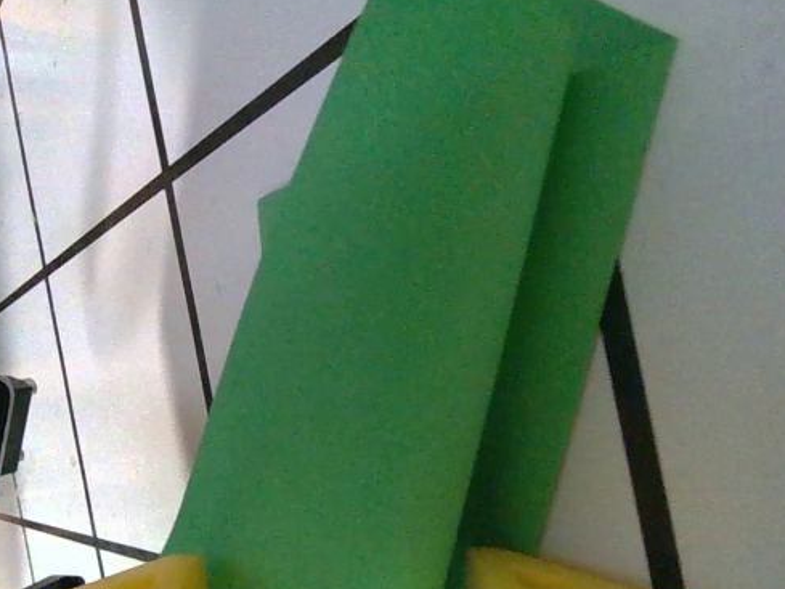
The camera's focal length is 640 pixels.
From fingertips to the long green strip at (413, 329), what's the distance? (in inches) 1.6
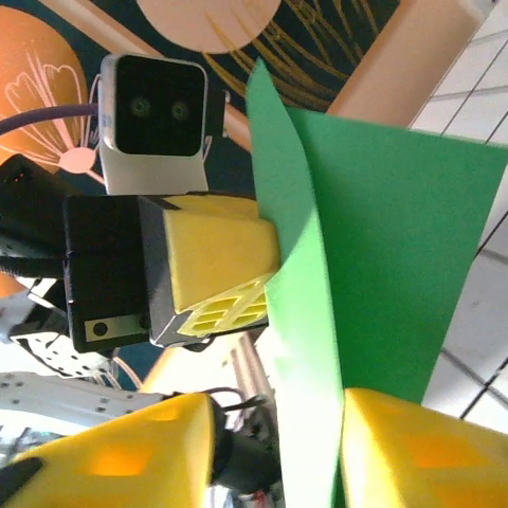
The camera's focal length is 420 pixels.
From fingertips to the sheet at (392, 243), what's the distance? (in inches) 2.0
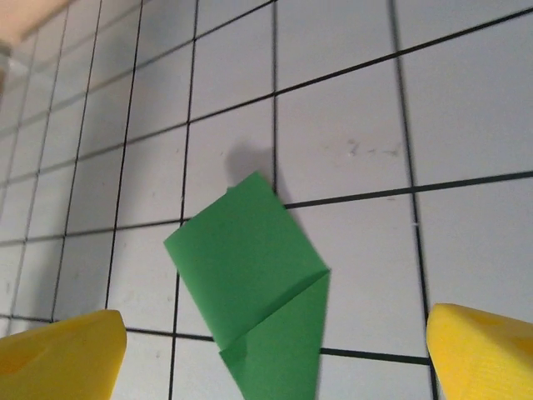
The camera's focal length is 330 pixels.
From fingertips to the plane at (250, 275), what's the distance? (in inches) 6.0
